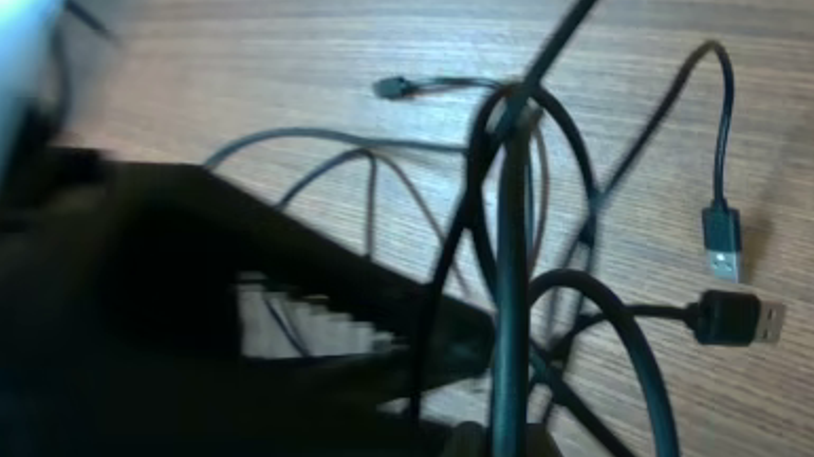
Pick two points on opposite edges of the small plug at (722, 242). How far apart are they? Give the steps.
Physical size: about 3.1 cm
Edge pixels: (722, 202), (722, 278)
Size in the image = 278 - 202 = 76 px
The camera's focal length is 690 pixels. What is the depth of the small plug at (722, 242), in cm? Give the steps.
Distance from the camera = focal length * physical size / size in the image = 690 * 3.1 / 76 = 28.1 cm
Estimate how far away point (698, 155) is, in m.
0.288
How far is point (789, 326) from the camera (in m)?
0.260
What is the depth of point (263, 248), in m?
0.137
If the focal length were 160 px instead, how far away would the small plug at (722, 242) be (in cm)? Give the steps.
Distance from the camera = focal length * physical size / size in the image = 160 * 3.1 / 76 = 6.5 cm
